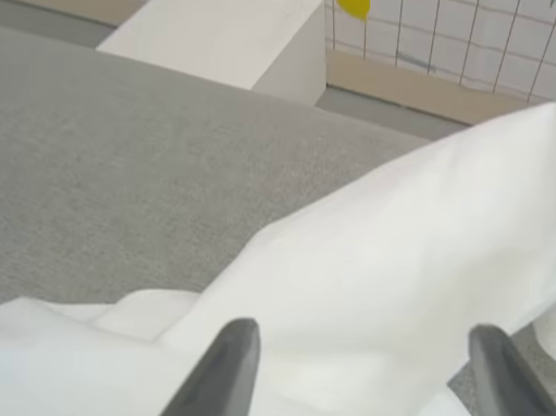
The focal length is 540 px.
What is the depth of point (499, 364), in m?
0.095
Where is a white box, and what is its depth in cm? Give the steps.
Location: (223, 29)
Opposite edges: (142, 6), (326, 53)
Apparent size = √((326 − 142)² + (53 − 6)²) = 190 px
Real size ≈ 25.4 cm
Depth = focal length × real size / apparent size = 540 × 25.4 / 190 = 72.2 cm
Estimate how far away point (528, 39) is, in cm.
67.1
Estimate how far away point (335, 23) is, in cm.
75.4
